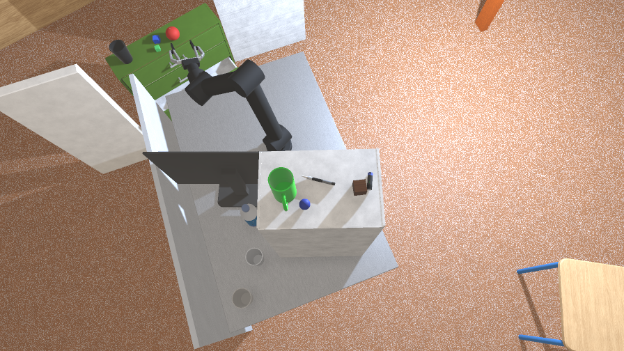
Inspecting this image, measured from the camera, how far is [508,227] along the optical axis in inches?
94.75

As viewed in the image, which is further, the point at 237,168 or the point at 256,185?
the point at 256,185

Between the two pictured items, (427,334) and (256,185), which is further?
(427,334)

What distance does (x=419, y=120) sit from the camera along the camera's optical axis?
2.68 meters

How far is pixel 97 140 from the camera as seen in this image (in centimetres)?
223.5

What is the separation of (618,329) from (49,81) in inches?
115.41

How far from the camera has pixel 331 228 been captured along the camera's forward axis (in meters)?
1.00

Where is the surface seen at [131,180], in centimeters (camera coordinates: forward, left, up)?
(258.5, 125.9, -3.2)

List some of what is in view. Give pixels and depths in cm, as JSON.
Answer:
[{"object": "cup", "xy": [242, 298], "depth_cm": 151.0}, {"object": "bottle", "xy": [249, 214], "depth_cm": 145.7}, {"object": "block", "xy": [359, 187], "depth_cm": 100.5}, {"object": "monitor", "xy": [211, 170], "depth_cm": 143.2}]

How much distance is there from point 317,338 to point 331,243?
48.23 inches

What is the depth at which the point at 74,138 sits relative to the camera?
2.14 meters

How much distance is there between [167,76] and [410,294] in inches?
77.75

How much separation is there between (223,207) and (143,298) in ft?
3.72

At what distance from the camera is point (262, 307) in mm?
1500

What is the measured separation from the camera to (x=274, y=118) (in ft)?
4.96

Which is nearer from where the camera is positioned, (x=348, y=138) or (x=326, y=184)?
(x=326, y=184)

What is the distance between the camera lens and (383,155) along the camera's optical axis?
102.29 inches

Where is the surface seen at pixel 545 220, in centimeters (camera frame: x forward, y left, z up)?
(241.6, -152.7, -29.4)
